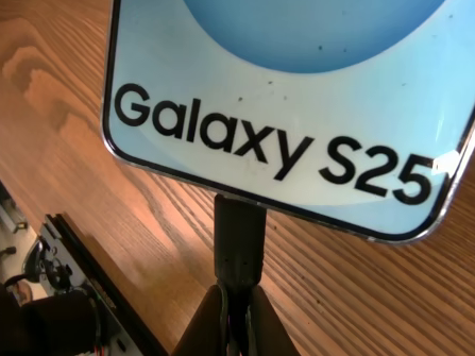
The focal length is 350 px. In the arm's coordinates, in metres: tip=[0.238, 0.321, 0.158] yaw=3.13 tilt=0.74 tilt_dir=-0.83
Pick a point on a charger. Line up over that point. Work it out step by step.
Charger: pixel (240, 239)
Spot straight below the gripper: (367, 242)
Error right in the picture ≈ 0.007 m (measured parallel to the ground, though from here the point appears left of the landing spot)
Error up in the picture ≈ 0.018 m
Picture right, in the arm's axes = (cos(yaw), sin(yaw)) = (cos(3.13), sin(3.13)) = (-1.000, 0.012)
Picture up, in the arm's axes = (-sin(yaw), cos(yaw)) = (-0.012, -1.000)
Move = error right × picture right + error up × picture up = 0.007 × (-1.000, 0.012) + 0.018 × (-0.012, -1.000) = (-0.007, -0.018) m
Goal = tip + move = (0.238, 0.321) + (-0.007, -0.018) = (0.231, 0.303) m
Distance to move = √((-0.007)² + (-0.018)²) = 0.019 m
Lined up already (within 0.02 m)? 0.019 < 0.02, so yes
